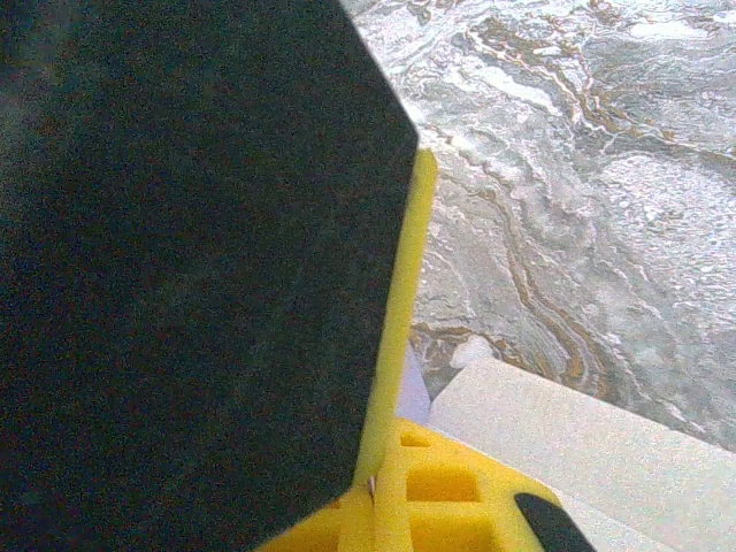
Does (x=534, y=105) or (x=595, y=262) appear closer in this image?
(x=595, y=262)

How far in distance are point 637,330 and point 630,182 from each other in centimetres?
7.8

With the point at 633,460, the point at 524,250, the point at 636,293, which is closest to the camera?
the point at 633,460

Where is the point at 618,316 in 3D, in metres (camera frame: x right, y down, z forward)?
(0.106, 0.017, 0.190)

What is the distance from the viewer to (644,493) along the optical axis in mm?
151

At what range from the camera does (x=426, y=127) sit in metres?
0.286

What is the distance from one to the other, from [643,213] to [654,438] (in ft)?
0.338

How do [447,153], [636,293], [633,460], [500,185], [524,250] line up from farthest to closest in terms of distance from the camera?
[447,153], [500,185], [524,250], [636,293], [633,460]

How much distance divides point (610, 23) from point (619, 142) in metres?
0.098

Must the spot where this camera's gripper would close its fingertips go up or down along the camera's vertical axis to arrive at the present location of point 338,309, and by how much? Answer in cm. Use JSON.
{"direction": "up", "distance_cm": 3.2}

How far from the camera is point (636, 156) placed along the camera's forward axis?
223 millimetres

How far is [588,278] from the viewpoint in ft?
0.663

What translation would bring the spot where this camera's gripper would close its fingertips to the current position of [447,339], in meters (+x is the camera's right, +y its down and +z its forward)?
(0.036, -0.006, 0.119)

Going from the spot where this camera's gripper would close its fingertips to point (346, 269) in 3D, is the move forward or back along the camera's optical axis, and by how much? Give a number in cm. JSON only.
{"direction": "back", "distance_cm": 5.1}

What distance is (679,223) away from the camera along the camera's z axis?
0.654 ft

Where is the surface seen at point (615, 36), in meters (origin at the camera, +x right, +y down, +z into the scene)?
(0.148, -0.144, 0.266)

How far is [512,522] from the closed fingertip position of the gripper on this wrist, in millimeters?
40

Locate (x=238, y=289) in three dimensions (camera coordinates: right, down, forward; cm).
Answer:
(-1.0, 0.1, 3.4)

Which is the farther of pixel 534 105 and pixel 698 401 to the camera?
pixel 534 105

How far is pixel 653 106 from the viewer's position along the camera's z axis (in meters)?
0.233

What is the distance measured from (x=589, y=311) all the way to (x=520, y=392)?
0.158ft

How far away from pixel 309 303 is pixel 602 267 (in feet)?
0.644

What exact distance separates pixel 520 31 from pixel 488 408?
0.252 meters

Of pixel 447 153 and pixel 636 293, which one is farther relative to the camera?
pixel 447 153

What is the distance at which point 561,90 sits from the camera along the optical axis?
261 millimetres

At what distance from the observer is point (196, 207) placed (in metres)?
0.031

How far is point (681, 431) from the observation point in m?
0.162
